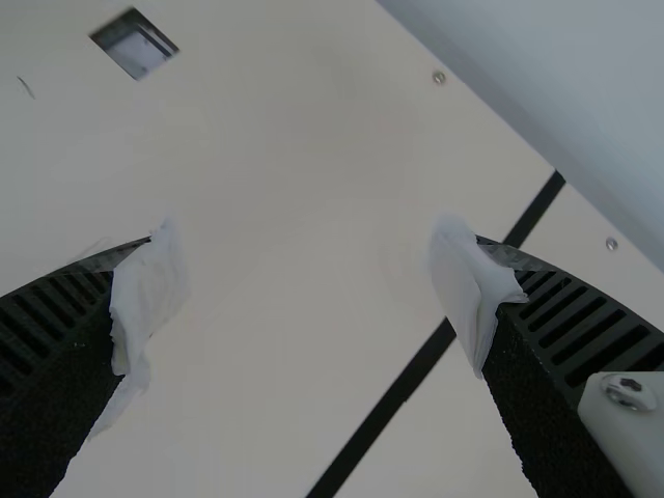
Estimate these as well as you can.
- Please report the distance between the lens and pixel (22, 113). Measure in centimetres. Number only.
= 34.1
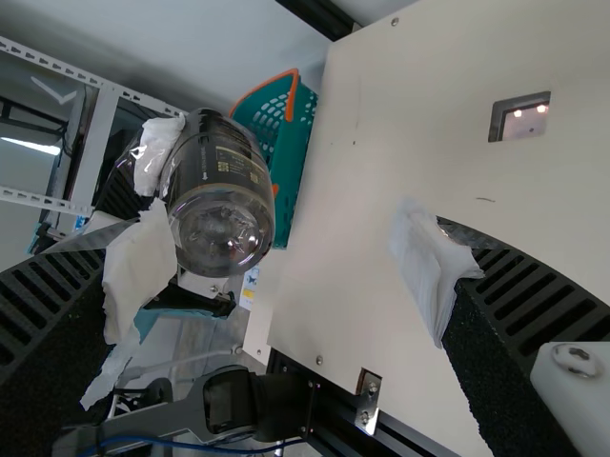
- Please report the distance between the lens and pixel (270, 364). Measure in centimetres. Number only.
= 71.3
